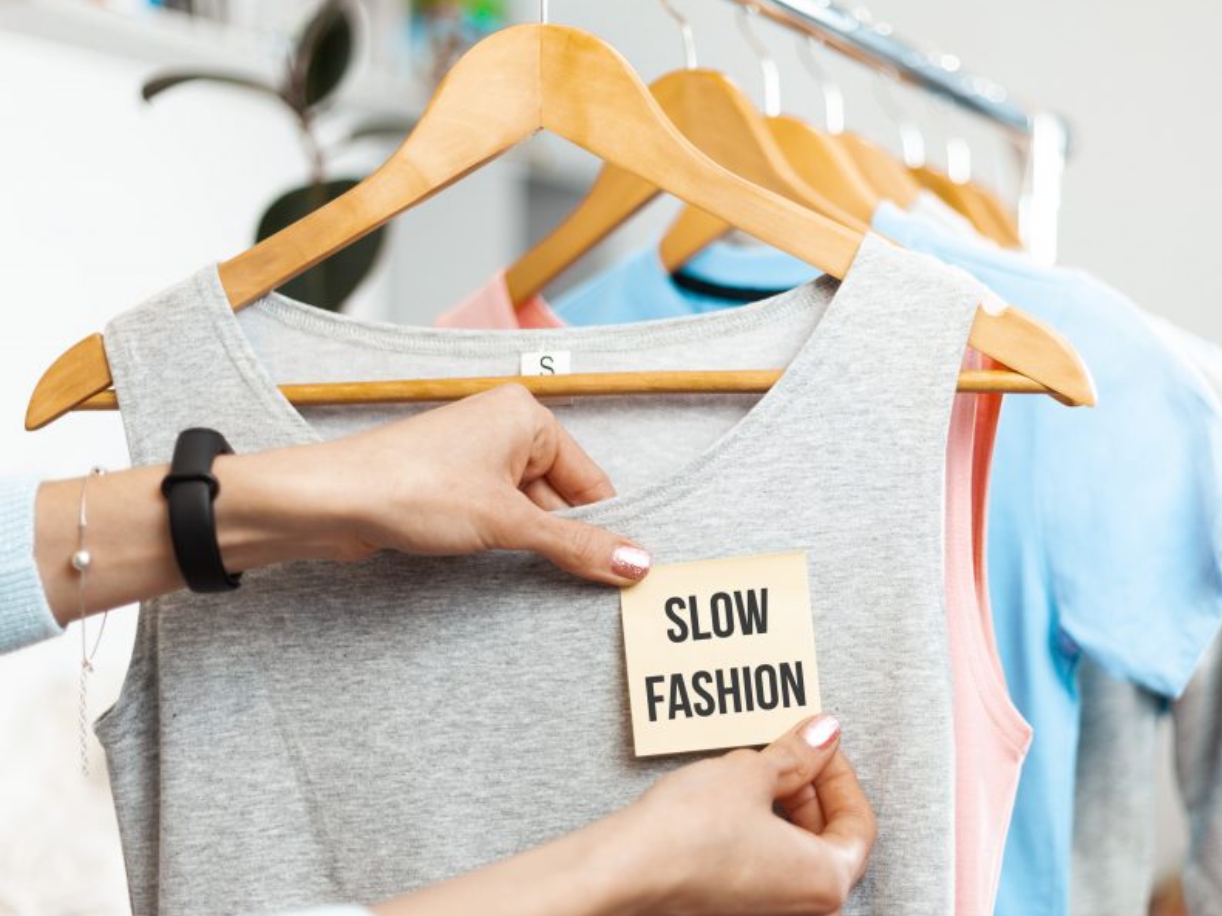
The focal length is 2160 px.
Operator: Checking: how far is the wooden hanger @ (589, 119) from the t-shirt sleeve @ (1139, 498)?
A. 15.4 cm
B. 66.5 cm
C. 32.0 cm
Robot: C
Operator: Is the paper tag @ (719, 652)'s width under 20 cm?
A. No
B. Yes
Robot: B
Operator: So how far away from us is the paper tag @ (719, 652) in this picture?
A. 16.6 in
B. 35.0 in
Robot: B
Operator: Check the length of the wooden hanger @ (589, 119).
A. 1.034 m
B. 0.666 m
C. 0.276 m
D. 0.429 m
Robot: D
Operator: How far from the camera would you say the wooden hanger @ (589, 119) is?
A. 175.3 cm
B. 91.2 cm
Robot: B
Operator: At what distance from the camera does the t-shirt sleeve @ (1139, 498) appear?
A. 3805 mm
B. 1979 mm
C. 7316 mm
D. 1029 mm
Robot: D
